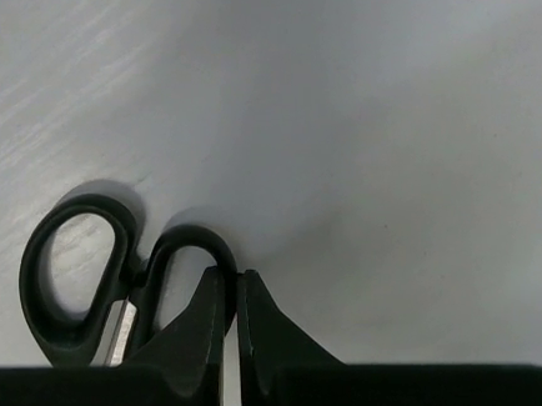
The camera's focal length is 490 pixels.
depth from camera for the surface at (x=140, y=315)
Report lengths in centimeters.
~14.5 cm
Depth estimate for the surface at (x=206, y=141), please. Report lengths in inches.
~5.4 in
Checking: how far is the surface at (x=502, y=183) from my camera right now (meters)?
~0.152 m
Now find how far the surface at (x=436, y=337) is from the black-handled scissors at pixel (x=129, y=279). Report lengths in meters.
~0.102 m
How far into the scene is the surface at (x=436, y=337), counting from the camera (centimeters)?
~16.6 cm
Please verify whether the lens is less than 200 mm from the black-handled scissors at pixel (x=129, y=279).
Yes
